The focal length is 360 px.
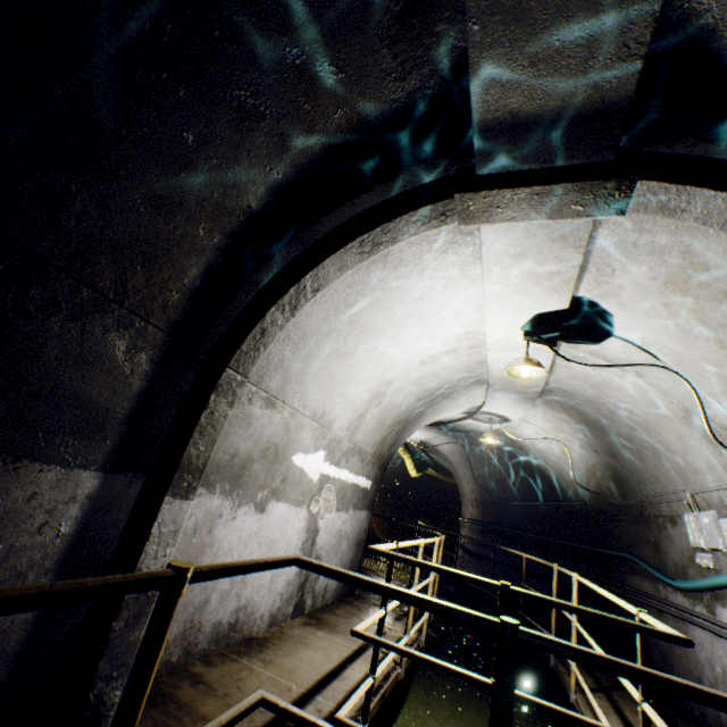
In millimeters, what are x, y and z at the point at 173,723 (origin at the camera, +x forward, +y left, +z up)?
(2260, 1183, -2235)

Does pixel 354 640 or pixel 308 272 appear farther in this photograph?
pixel 354 640

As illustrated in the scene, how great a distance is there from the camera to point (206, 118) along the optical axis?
6.27 feet

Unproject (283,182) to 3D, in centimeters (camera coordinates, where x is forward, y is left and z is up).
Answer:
(236, 52, 118)

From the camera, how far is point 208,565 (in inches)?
44.5

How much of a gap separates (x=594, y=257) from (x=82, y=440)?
393cm

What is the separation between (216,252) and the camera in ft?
7.88

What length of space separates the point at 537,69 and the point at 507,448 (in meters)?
8.81

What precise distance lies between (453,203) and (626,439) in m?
4.91

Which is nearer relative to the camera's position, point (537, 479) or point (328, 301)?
point (328, 301)

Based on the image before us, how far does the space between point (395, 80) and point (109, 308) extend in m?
2.07

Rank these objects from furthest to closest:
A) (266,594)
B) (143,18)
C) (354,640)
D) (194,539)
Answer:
(354,640) > (266,594) > (194,539) > (143,18)

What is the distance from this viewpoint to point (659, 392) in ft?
13.4

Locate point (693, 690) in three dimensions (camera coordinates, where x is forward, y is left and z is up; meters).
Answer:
(1.09, -0.99, -0.98)

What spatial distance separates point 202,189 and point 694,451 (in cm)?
546

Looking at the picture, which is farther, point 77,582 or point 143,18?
point 143,18

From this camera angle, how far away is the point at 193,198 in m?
2.12

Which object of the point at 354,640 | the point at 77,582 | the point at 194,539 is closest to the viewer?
the point at 77,582

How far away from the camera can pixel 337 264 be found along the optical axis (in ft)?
9.23

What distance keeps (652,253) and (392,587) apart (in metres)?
3.04

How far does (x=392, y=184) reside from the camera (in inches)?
105

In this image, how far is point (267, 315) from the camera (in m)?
2.71

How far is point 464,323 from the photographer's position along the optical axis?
4527 mm
